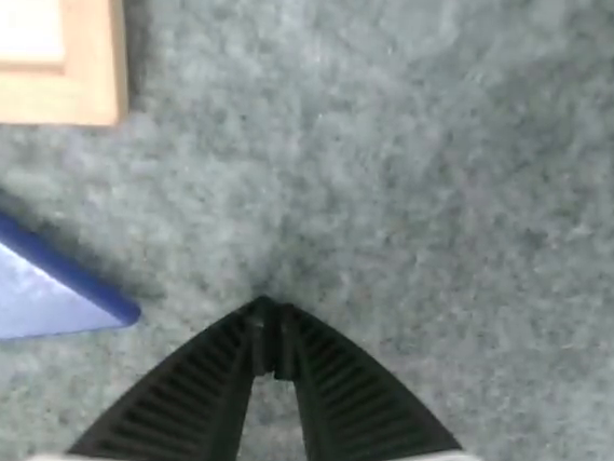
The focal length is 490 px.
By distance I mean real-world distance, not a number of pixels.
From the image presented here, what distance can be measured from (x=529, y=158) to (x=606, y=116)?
20 mm

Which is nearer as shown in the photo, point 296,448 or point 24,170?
point 24,170

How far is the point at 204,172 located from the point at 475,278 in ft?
0.240

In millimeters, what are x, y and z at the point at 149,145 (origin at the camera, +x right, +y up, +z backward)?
(-37, 20, -113)

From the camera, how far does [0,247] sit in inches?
4.27

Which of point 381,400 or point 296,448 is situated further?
point 296,448

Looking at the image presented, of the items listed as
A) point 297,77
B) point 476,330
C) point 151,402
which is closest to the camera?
point 151,402

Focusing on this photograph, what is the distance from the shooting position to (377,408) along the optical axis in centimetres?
9.0

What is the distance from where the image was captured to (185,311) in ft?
0.412

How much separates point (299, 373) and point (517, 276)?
63mm

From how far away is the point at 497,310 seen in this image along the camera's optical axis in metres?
0.130

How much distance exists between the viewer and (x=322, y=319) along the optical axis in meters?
0.128

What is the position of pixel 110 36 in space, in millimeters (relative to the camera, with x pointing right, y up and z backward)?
(-39, 39, -97)

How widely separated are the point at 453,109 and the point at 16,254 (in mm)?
105

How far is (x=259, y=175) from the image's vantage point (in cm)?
11.6

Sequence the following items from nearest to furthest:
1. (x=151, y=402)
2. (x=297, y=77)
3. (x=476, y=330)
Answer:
(x=151, y=402) → (x=297, y=77) → (x=476, y=330)

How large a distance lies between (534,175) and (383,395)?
66 mm

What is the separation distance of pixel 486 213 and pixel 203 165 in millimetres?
70

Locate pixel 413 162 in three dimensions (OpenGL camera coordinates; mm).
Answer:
(26, 16, -118)

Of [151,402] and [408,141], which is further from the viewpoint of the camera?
[408,141]

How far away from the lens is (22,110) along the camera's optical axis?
3.90 inches

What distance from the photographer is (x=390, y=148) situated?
0.116 m

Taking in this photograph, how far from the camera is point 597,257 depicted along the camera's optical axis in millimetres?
127
